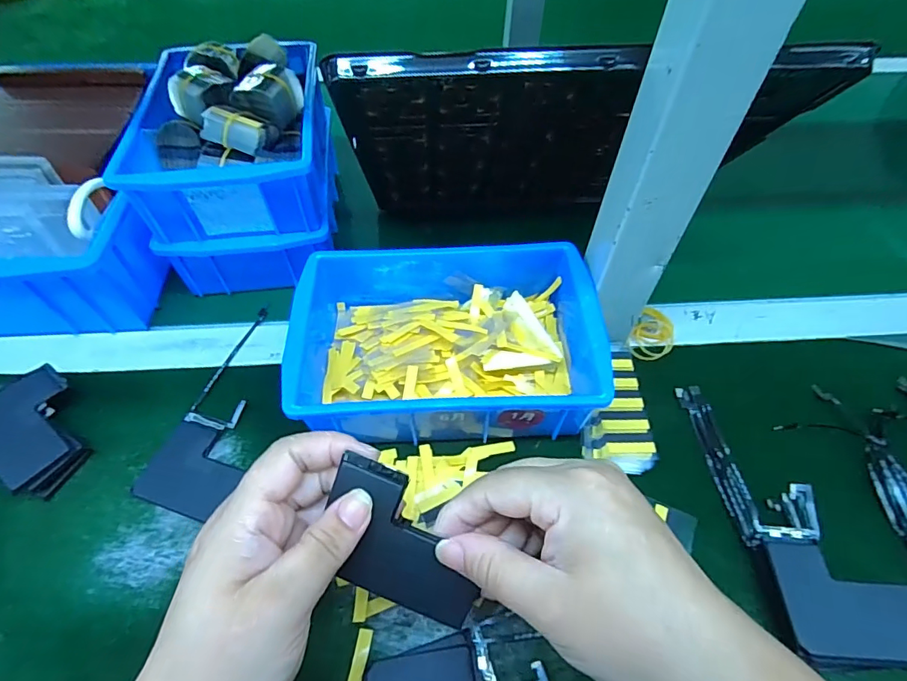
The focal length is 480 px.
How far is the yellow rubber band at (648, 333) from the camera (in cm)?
38.2
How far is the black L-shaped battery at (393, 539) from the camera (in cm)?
21.0
